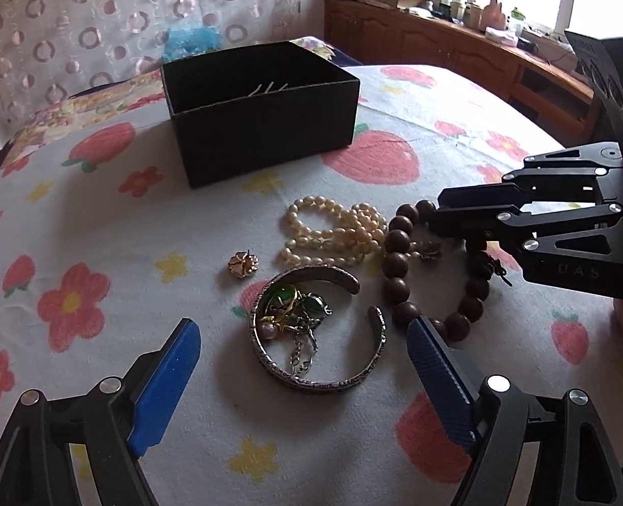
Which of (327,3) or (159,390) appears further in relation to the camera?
(327,3)

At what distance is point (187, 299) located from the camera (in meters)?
0.145

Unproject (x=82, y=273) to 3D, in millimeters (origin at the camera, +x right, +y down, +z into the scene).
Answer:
(-136, 14, 149)

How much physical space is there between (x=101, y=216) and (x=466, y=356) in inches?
8.72

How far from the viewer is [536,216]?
0.120 meters

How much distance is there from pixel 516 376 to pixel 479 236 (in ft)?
0.253

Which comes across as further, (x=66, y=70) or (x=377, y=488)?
(x=66, y=70)

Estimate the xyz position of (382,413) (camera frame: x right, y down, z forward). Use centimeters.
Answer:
(3.0, 6.7, 11.6)

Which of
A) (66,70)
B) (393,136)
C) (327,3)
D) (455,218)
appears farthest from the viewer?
(327,3)

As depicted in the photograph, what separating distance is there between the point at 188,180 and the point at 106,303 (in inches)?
3.72

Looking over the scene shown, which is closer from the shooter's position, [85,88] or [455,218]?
[455,218]

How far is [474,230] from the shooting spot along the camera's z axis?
0.493 ft

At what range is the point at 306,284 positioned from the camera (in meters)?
0.152

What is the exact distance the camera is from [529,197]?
151 millimetres

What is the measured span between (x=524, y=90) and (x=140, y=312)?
1409 mm

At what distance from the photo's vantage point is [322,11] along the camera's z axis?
5.731ft

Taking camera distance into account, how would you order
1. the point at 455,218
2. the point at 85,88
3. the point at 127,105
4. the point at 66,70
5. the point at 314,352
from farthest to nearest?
1. the point at 85,88
2. the point at 66,70
3. the point at 127,105
4. the point at 455,218
5. the point at 314,352

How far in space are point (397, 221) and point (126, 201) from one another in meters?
0.178

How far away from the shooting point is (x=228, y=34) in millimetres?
1619

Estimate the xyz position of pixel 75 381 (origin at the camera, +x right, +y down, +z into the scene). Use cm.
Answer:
(-11.4, 6.5, 11.0)

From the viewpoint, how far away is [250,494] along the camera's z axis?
9.2cm

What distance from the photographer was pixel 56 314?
0.428ft

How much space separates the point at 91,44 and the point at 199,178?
1998mm
